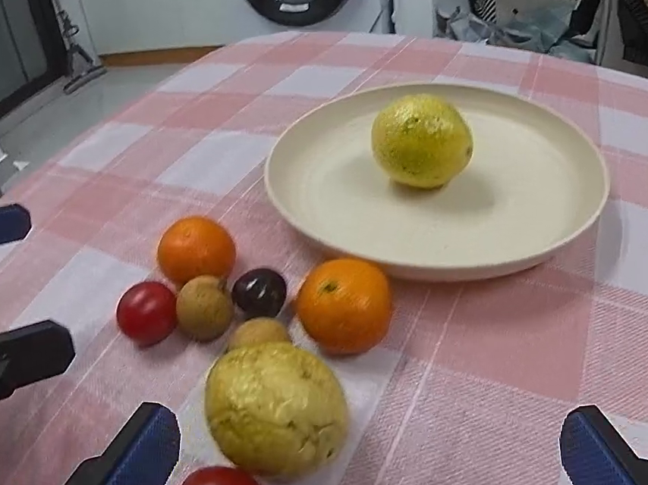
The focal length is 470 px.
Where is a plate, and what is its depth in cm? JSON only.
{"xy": [531, 191], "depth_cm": 26.0}
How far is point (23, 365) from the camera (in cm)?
11.0
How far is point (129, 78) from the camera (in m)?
1.859
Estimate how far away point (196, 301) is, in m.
0.192
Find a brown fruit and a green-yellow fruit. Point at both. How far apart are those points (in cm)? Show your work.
Brown fruit: at (202, 303), depth: about 19.2 cm
Green-yellow fruit: at (422, 139), depth: about 23.5 cm
Difference across the image: about 13.0 cm
Depth difference = 23.5 - 19.2 = 4.3 cm
Total distance = sqrt(difference across the image^2 + depth difference^2) = sqrt(13.0^2 + 4.3^2) = 13.7 cm
